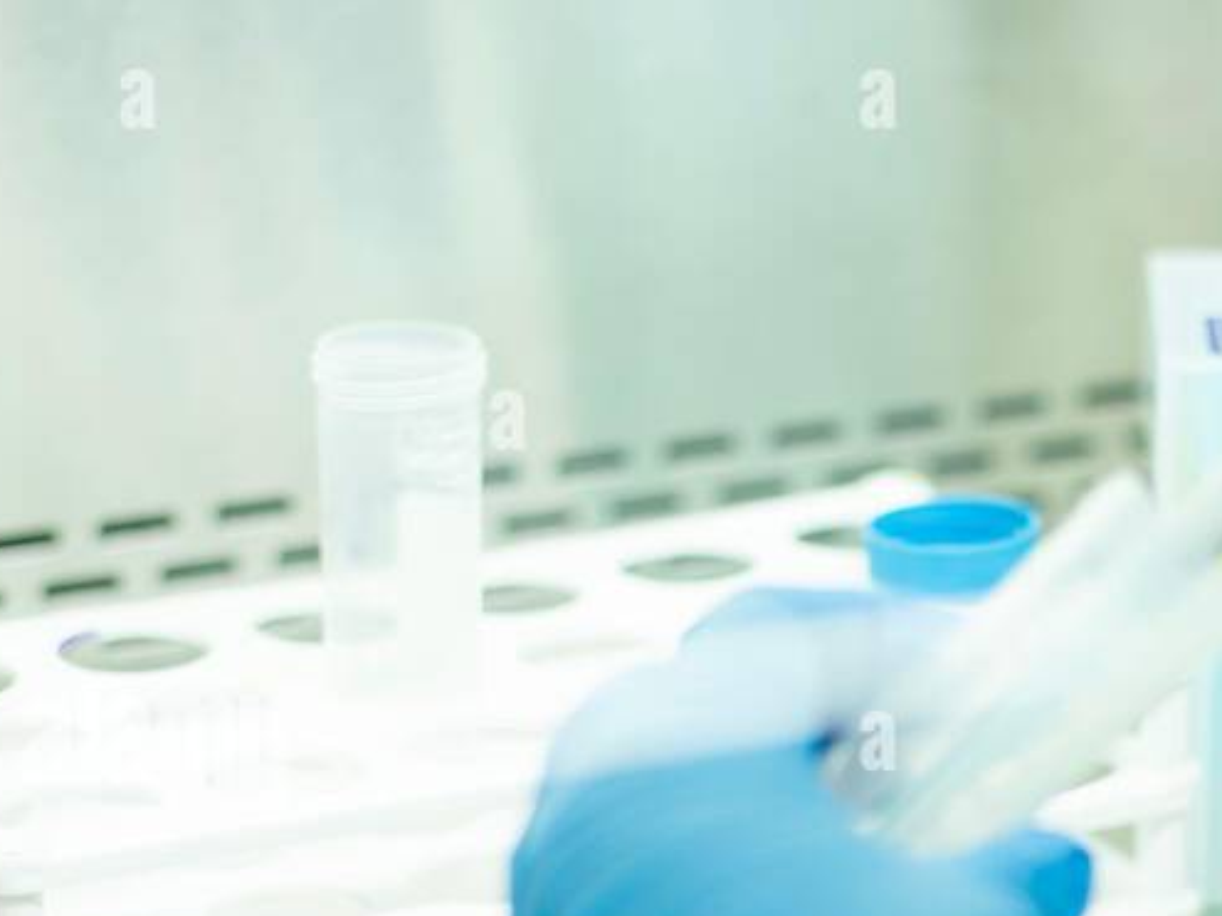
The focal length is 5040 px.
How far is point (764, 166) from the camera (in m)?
1.117
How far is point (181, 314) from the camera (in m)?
1.063
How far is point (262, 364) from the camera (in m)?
1.076
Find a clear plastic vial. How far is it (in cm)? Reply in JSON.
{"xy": [398, 502], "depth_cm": 101.8}
